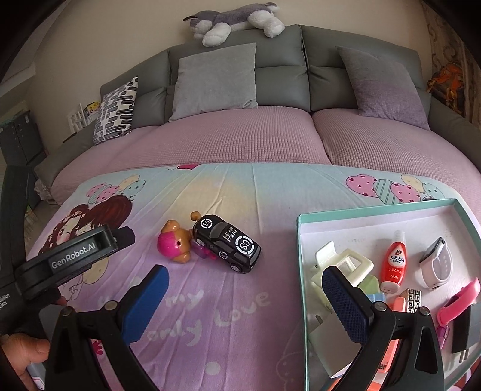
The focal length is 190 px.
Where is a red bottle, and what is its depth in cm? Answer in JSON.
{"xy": [394, 261], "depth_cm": 13.2}
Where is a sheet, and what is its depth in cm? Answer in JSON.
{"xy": [255, 195], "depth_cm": 26.3}
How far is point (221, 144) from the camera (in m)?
0.426
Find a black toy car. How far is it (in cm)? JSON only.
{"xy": [228, 243], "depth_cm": 16.9}
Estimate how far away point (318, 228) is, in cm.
19.4
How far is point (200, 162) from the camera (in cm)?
41.8
